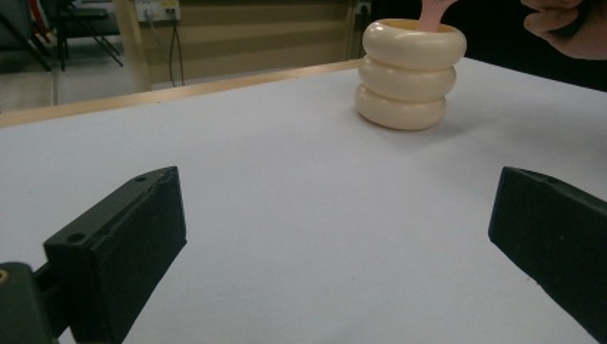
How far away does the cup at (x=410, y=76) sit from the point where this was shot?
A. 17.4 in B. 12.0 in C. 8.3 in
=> B
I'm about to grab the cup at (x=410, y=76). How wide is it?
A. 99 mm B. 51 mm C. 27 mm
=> A
